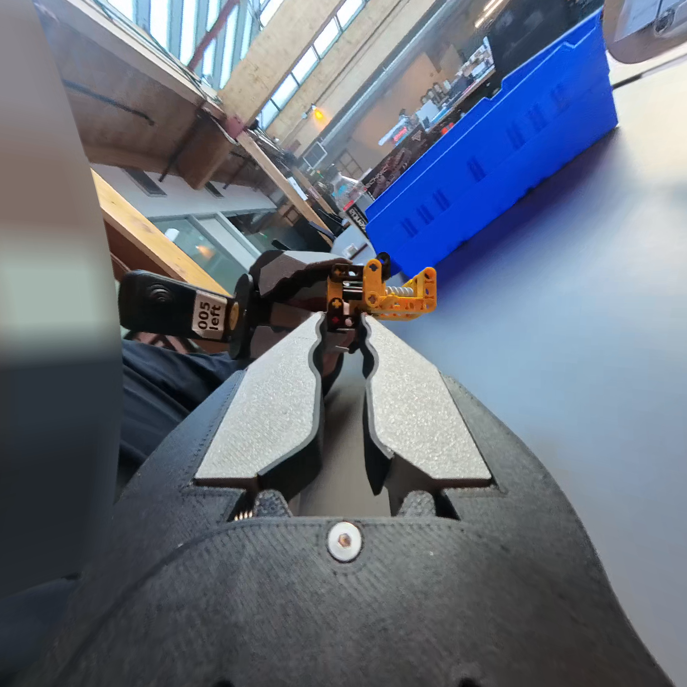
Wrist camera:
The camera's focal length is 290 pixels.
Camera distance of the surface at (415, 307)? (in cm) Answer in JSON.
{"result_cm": 14.7}
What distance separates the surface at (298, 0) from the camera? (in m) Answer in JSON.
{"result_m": 3.845}
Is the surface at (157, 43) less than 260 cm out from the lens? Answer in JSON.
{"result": false}
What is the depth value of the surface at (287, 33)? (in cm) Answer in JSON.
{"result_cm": 398.6}
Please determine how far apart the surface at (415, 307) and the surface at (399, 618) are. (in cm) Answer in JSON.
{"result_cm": 12.3}
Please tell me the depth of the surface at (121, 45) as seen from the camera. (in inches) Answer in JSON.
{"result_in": 101.7}
